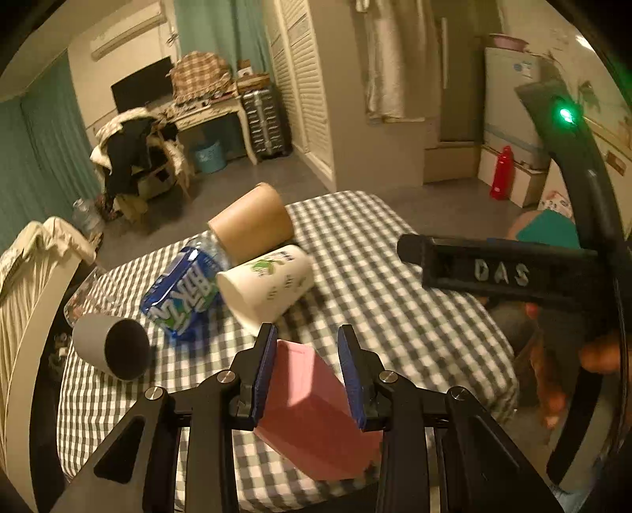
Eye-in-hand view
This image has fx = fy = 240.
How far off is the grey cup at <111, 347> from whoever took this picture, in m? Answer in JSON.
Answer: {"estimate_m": 0.214}
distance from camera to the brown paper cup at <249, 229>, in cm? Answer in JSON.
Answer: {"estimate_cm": 27.7}
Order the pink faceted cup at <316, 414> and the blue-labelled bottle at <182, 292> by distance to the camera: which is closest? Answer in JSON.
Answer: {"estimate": "pink faceted cup"}
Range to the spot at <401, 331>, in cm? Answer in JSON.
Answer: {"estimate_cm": 21.4}
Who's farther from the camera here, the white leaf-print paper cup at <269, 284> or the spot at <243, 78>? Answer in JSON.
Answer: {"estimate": "spot at <243, 78>"}
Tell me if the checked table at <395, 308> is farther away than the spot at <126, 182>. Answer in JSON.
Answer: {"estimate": false}
